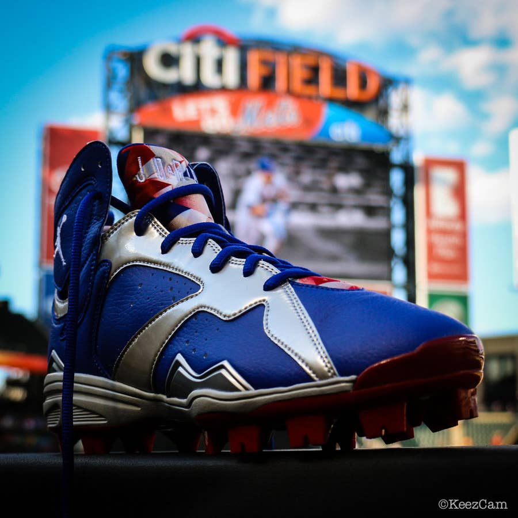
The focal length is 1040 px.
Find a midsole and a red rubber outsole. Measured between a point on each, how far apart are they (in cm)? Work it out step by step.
Midsole: at (172, 409), depth ≈ 70.1 cm
Red rubber outsole: at (340, 415), depth ≈ 62.2 cm
Gap across the image ≈ 10.7 cm
Depth gap = 70.1 − 62.2 = 7.9 cm
Total distance = √(gap across the image² + depth gap²) = √(10.7² + 7.9²) = 13.3 cm
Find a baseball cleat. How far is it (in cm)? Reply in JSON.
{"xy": [227, 328], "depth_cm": 67.6}
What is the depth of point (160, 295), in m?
0.714
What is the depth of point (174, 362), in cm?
69.3
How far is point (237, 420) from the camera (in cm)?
65.2
